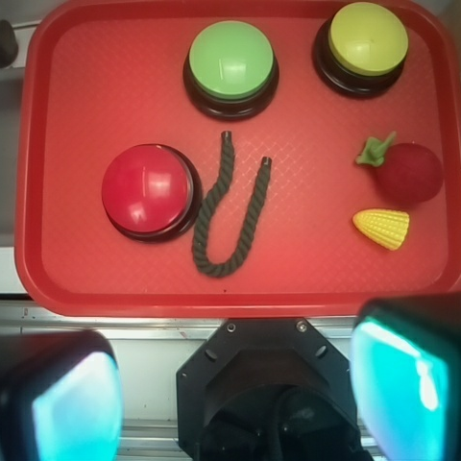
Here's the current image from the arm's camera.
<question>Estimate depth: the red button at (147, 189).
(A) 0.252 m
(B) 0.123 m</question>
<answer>(A) 0.252 m</answer>
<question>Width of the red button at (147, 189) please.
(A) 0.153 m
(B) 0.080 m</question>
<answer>(B) 0.080 m</answer>
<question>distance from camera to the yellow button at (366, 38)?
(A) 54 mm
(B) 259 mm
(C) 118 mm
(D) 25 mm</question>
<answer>(B) 259 mm</answer>
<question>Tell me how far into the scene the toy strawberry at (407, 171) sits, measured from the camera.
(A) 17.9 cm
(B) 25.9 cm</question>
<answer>(B) 25.9 cm</answer>
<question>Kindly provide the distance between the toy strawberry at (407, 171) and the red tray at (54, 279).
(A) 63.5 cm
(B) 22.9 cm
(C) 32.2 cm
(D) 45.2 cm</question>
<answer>(C) 32.2 cm</answer>
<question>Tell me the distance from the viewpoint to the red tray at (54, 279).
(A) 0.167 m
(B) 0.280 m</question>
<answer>(B) 0.280 m</answer>
